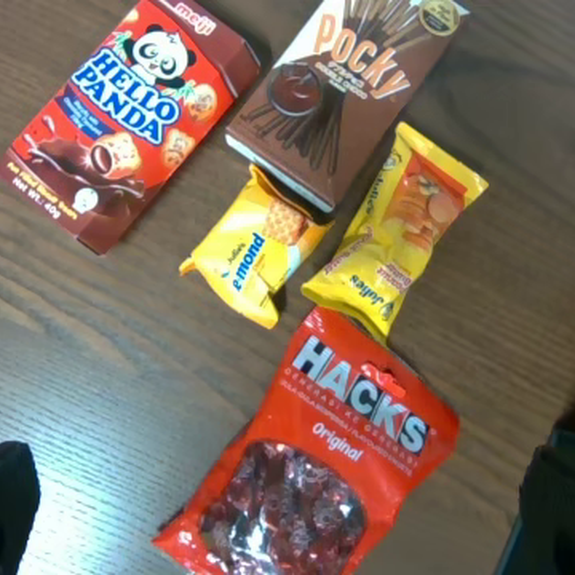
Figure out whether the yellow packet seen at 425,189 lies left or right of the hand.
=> From the hand's current position, the yellow packet seen at 425,189 is to the right.
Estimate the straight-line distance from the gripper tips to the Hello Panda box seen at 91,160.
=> Straight-line range from the fingertips to the Hello Panda box seen at 91,160: 22 centimeters.
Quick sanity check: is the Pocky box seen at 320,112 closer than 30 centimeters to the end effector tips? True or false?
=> true
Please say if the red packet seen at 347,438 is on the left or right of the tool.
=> The side of the gripper that the red packet seen at 347,438 is on is the right.
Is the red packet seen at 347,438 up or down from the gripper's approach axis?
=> In the gripper's frame, the vertical direction toward the red packet seen at 347,438 is down.
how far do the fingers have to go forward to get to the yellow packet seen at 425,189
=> For the fingertips to be even with the yellow packet seen at 425,189, the arm must advance 22 centimeters.
